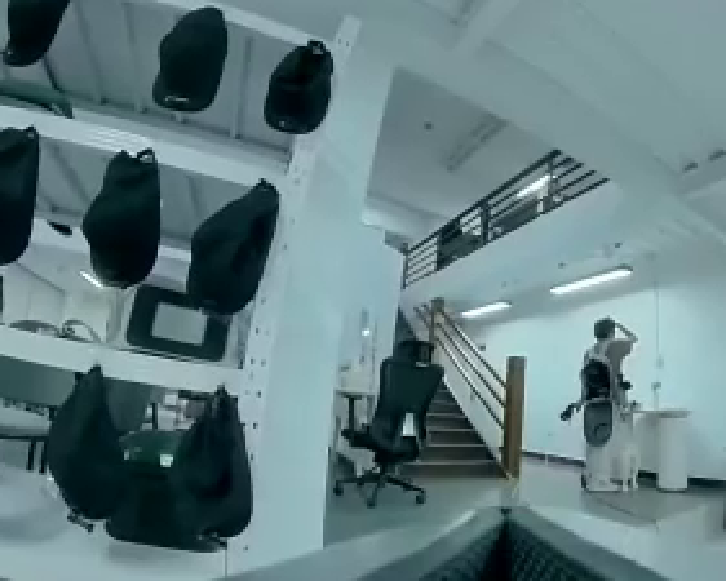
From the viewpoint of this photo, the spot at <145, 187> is 74.2 centimeters away.
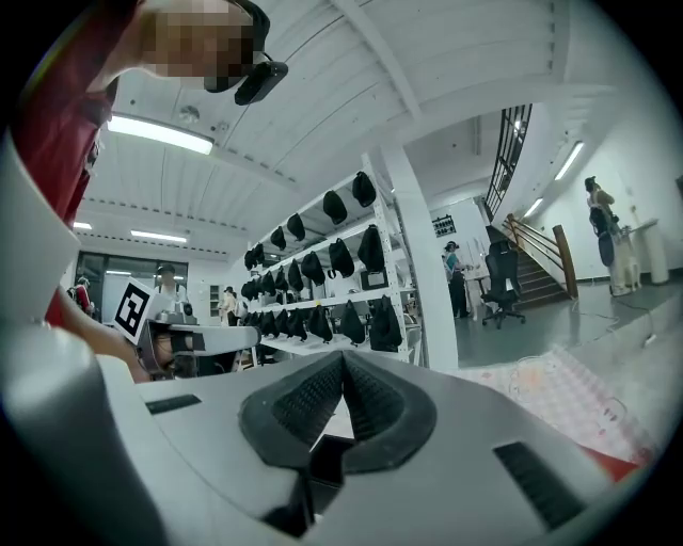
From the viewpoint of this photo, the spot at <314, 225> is 172.9 centimeters away.
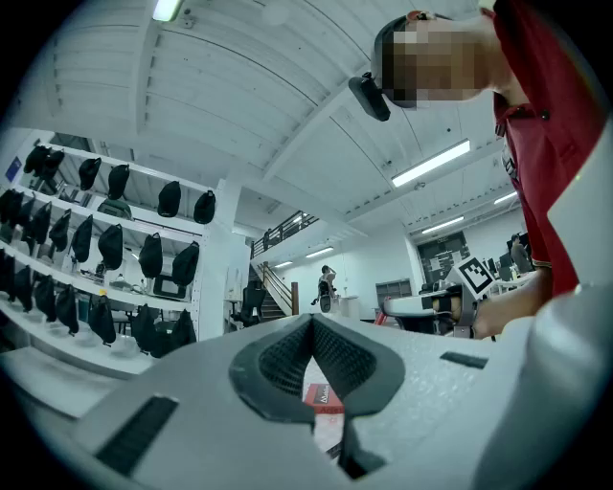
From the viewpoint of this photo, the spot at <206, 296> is 110.7 centimeters away.
